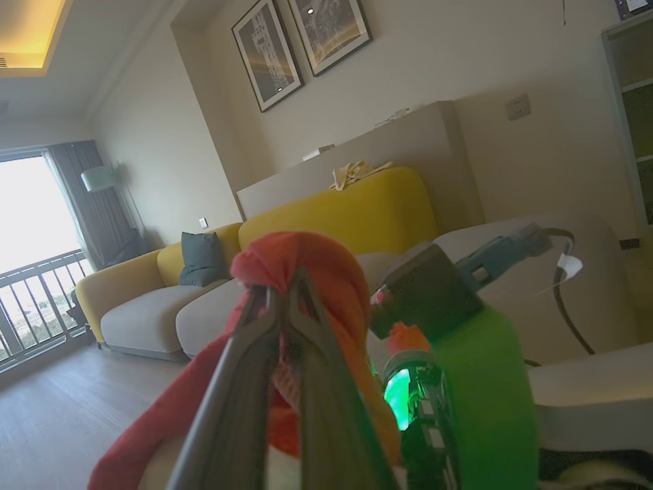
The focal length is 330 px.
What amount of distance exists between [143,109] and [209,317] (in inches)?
78.92

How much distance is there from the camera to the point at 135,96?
2.50 m

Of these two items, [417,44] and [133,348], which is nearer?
[417,44]

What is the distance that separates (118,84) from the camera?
100.99 inches

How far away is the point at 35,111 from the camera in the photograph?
8.597ft

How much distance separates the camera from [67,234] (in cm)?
289.5

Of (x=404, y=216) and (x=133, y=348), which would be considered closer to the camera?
(x=404, y=216)

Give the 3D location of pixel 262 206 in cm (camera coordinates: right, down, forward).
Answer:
(-41.7, -24.9, 211.6)

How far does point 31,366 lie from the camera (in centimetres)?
253.8

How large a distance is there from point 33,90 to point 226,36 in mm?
1694

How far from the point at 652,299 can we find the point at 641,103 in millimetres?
674

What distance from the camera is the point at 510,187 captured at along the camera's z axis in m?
1.57

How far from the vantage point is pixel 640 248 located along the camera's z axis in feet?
4.66

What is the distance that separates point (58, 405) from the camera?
177.5 cm

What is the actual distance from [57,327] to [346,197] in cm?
297.7

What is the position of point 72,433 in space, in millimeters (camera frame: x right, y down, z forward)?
(-1175, 882, 1416)

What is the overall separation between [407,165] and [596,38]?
81.0cm

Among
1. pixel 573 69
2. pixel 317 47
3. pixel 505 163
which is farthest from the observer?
pixel 317 47

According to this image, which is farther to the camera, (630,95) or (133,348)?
(133,348)

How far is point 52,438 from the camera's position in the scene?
142.7cm

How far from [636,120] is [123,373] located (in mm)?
2754

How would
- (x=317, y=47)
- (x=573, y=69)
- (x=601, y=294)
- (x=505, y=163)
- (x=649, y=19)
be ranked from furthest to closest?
1. (x=317, y=47)
2. (x=505, y=163)
3. (x=573, y=69)
4. (x=649, y=19)
5. (x=601, y=294)

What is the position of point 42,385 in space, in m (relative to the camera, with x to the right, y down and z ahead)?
(-2.054, 1.028, 2.186)
